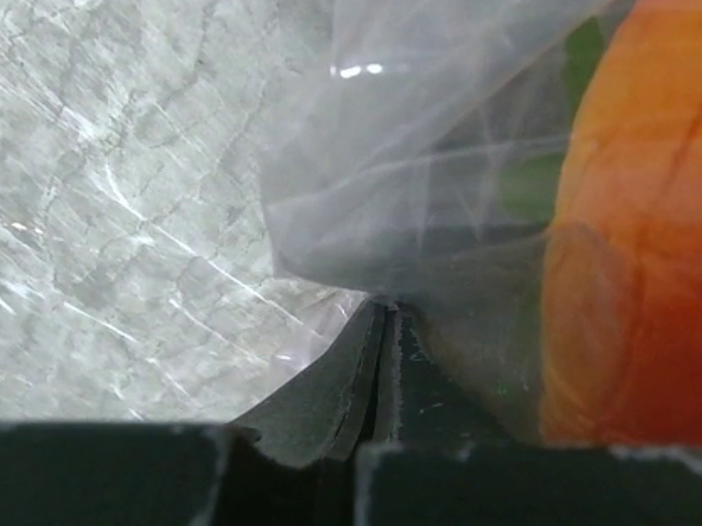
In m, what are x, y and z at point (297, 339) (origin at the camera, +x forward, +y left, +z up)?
(0.168, 0.013, -0.019)

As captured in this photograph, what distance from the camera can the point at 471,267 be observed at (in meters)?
0.134

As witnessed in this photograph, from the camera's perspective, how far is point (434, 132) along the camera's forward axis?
114mm

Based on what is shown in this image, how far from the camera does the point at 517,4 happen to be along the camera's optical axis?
0.094 metres

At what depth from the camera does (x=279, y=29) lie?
10.5 centimetres

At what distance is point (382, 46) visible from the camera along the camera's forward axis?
0.341ft

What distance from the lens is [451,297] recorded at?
0.142 m

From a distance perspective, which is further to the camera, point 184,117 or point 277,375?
point 277,375

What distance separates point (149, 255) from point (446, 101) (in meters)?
0.081

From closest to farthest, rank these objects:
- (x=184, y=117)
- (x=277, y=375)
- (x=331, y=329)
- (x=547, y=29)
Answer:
(x=547, y=29)
(x=184, y=117)
(x=331, y=329)
(x=277, y=375)

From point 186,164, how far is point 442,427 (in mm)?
78

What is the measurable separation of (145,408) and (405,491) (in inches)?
7.76

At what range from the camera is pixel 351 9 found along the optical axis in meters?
0.100

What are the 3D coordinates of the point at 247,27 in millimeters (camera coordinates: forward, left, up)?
(106, 16, 38)

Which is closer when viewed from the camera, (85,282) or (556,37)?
(556,37)

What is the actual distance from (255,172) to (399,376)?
0.172 ft

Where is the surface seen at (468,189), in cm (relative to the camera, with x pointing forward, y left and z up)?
(12.1, -2.2, 1.4)

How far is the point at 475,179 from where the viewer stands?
0.391 ft

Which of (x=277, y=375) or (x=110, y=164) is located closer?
(x=110, y=164)

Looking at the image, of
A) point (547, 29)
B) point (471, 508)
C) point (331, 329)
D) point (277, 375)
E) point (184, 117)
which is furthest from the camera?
point (277, 375)

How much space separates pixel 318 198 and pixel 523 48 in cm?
5.0

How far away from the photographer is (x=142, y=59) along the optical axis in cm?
11.6

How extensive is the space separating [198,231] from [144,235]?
0.046 ft
